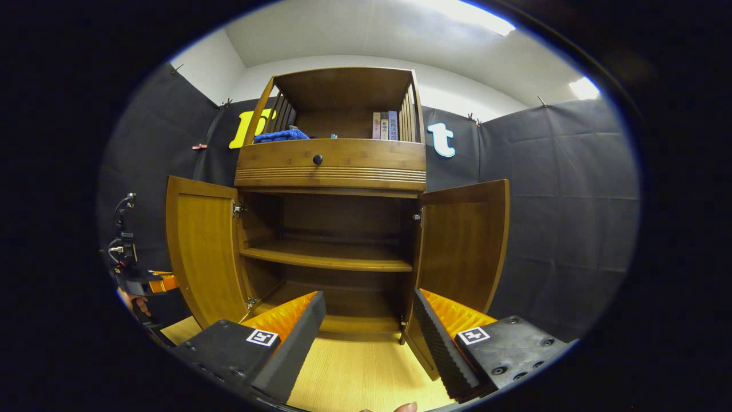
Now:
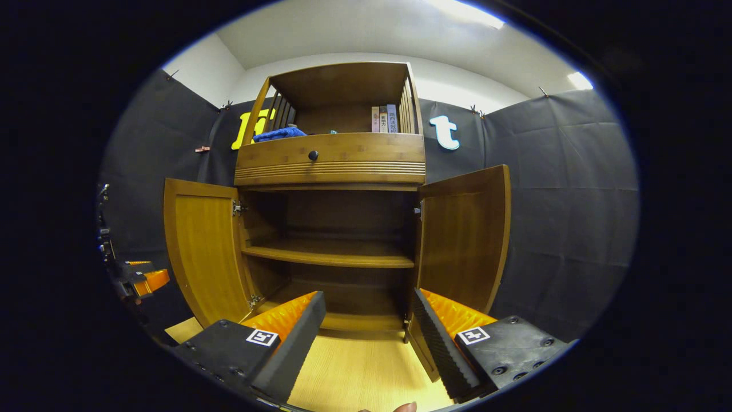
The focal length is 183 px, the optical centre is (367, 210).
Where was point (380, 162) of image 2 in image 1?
[383, 169]
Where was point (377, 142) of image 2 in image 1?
[380, 149]
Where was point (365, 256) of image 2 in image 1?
[363, 259]
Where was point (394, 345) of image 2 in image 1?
[391, 346]
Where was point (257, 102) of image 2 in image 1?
[260, 101]
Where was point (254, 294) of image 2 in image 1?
[251, 296]
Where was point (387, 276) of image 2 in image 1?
[383, 280]
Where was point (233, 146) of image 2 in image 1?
[231, 145]
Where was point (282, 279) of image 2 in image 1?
[277, 281]
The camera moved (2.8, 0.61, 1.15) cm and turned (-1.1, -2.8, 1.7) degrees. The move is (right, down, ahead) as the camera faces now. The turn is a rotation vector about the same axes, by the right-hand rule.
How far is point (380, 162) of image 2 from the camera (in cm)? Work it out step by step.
Same point in image 1: (383, 169)
Lens distortion: too large to triangulate
Depth by eye: about 45.7 cm
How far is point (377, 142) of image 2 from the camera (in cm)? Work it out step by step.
Same point in image 1: (380, 149)
Lens distortion: too large to triangulate
Depth by eye: about 46.3 cm
